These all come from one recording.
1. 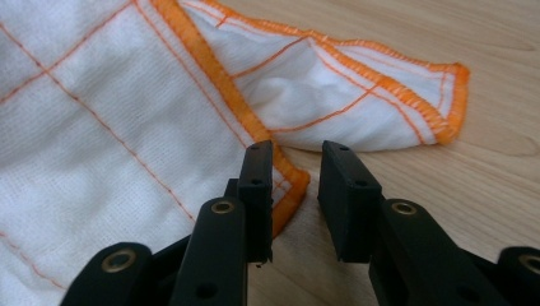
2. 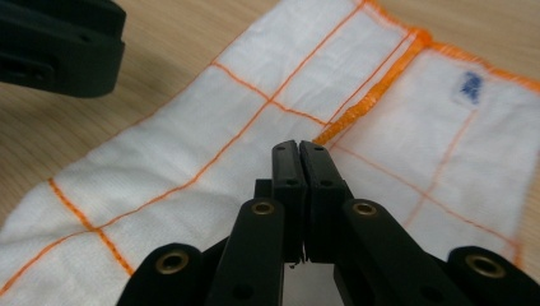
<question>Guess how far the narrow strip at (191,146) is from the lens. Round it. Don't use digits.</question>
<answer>Fourteen centimetres</answer>
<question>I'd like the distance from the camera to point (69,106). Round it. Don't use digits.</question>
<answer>Sixteen centimetres</answer>
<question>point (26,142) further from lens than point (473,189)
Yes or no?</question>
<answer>Yes</answer>
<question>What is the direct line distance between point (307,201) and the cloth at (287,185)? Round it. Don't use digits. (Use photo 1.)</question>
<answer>One centimetre</answer>
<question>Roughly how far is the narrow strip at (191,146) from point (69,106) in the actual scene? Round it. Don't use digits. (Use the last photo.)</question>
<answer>Eight centimetres</answer>
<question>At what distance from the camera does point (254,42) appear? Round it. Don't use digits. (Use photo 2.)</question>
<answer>Eighteen centimetres</answer>
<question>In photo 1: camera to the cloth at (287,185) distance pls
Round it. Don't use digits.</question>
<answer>Eleven centimetres</answer>
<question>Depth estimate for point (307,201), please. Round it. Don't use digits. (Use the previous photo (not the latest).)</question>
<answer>Eleven centimetres</answer>
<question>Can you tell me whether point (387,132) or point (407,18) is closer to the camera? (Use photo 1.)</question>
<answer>Point (387,132)</answer>
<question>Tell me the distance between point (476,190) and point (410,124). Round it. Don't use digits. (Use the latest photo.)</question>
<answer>Four centimetres</answer>
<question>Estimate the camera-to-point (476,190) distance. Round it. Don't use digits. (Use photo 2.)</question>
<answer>Twelve centimetres</answer>
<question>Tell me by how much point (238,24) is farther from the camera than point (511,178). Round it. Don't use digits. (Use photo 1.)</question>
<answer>Five centimetres</answer>
